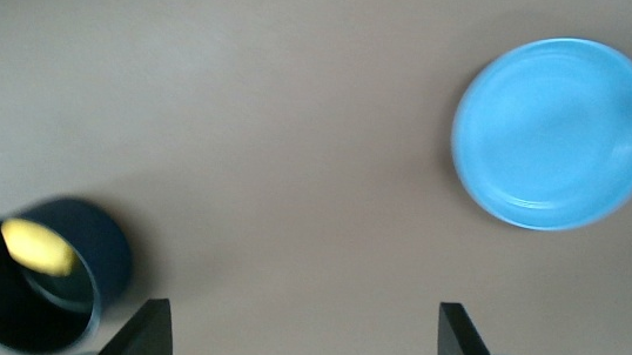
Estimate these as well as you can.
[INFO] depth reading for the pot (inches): 20.1
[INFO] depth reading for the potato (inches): 19.5
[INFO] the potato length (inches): 3.5
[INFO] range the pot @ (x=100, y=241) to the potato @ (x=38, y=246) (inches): 2.5
